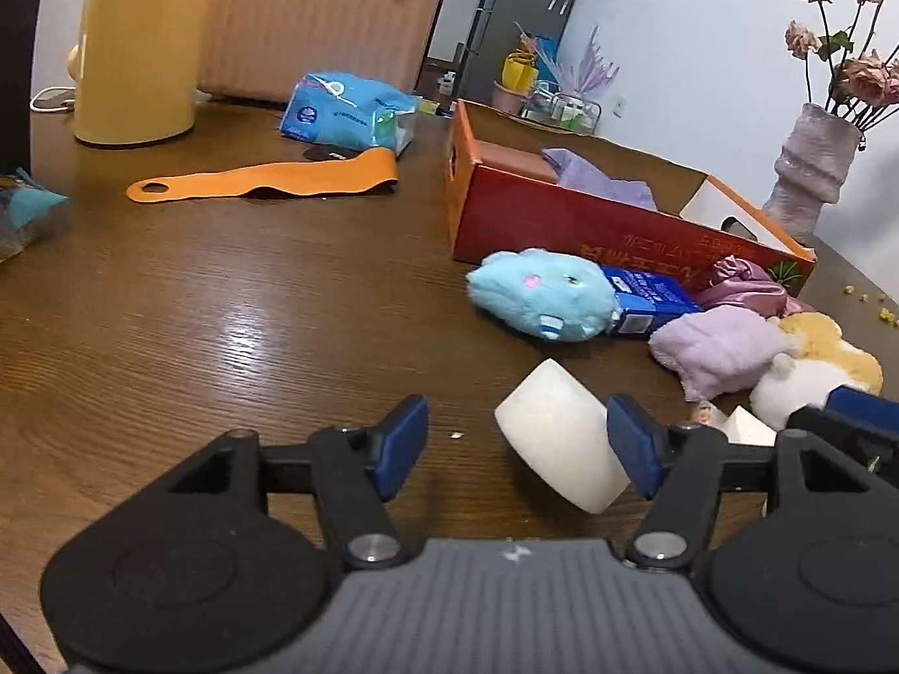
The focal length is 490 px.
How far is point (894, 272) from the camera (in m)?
0.73
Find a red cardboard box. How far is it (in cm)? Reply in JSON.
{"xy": [497, 209], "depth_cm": 31.3}
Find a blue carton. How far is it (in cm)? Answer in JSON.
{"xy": [650, 300], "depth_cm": 31.0}
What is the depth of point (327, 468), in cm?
8.2
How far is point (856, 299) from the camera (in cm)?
61.2
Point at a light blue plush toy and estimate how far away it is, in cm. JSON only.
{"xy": [548, 295], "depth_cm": 26.3}
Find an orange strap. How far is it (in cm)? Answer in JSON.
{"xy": [374, 168], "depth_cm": 40.1}
